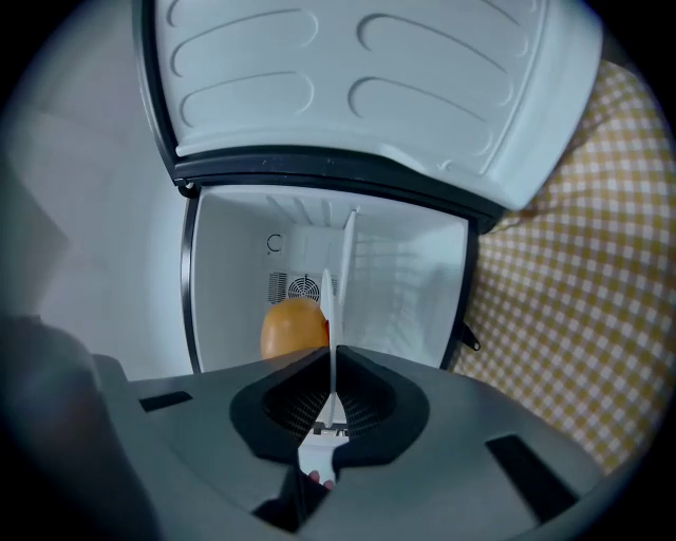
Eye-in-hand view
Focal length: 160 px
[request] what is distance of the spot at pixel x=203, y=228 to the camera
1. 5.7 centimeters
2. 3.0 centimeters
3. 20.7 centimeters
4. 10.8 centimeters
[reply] 3
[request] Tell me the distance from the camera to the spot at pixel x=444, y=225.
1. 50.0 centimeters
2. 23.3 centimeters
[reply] 2
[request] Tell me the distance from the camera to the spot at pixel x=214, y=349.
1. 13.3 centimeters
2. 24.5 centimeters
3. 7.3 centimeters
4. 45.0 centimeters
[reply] 2
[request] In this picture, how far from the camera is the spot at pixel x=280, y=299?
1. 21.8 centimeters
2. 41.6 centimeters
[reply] 2
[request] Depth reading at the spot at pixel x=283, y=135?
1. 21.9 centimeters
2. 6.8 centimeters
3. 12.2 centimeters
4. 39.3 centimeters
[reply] 3
